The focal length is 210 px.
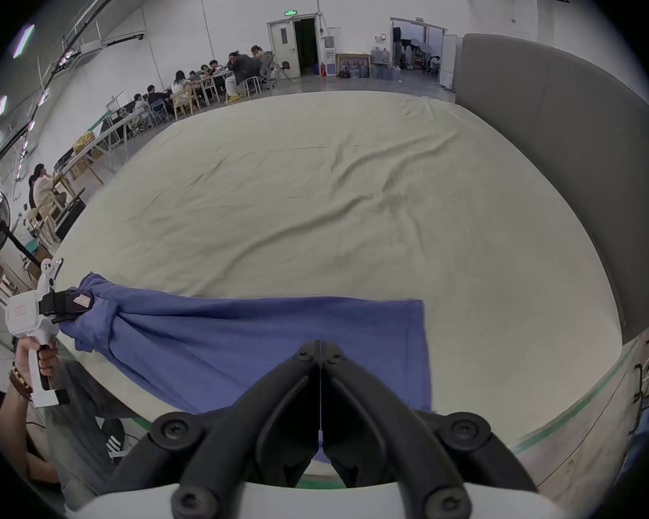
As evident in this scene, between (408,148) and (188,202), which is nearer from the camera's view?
(188,202)

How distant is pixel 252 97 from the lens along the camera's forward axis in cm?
357.2

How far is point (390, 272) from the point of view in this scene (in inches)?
10.49

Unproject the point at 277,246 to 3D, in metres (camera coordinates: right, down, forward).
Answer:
(-0.069, -0.020, 0.303)

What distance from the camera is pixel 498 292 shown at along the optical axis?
233 mm

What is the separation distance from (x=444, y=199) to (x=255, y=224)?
1.135ft

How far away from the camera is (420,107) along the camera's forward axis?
0.740m

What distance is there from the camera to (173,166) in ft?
1.760

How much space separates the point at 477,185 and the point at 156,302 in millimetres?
652

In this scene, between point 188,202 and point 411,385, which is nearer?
point 411,385

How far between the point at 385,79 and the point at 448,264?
6566mm

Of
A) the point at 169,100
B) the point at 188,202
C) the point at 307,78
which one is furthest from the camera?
the point at 307,78

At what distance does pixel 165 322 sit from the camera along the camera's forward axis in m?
0.233

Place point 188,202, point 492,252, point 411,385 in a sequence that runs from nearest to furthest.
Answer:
point 411,385, point 492,252, point 188,202

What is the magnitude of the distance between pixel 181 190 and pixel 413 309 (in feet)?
1.830

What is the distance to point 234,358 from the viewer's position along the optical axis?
17.4cm

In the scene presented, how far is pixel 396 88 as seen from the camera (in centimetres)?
356.9

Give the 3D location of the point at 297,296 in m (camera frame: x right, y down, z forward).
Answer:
(-0.033, 0.045, 0.256)

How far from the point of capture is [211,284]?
0.889 ft

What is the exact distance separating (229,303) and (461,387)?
298 millimetres

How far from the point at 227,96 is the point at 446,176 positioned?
5184 mm

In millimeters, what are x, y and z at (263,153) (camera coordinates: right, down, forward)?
(-157, -276, 489)

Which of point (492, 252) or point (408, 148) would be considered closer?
point (492, 252)
